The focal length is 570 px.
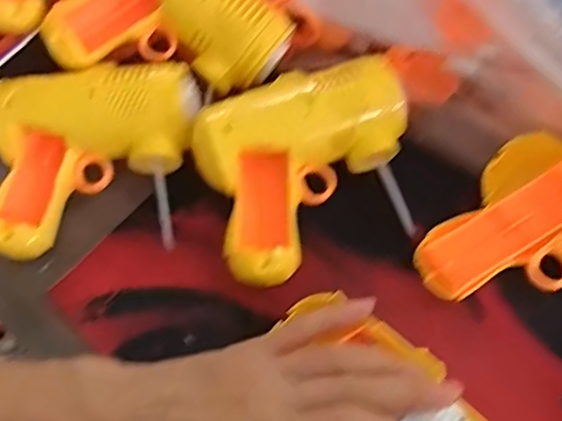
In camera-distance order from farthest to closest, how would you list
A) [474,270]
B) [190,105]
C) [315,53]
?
[315,53] → [190,105] → [474,270]

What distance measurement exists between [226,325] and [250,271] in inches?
1.55

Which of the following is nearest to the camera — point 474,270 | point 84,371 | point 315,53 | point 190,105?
point 84,371

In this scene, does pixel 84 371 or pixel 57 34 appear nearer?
pixel 84 371

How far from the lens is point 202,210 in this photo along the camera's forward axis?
0.39 metres

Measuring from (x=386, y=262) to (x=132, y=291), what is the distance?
0.531 feet

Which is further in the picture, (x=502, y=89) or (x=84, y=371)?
(x=502, y=89)

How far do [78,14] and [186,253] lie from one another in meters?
0.17

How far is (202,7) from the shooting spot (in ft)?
1.23

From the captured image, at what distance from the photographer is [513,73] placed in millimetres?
352

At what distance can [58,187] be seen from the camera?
0.37 meters

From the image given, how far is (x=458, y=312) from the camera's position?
1.163 ft

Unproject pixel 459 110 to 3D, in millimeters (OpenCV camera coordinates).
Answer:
(123, -69, 388)

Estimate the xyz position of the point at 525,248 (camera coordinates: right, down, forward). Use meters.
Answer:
(0.144, 0.023, 0.329)

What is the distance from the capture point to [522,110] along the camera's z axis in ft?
1.18

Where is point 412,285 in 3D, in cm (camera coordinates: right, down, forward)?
(8.4, 4.8, 35.9)

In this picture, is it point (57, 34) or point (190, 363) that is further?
point (57, 34)

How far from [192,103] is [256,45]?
0.06 m

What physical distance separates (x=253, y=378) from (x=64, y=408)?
9.0 centimetres

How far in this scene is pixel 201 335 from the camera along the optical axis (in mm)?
347

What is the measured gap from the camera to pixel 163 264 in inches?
14.45

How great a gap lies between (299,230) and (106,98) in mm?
148

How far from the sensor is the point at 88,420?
0.890 ft
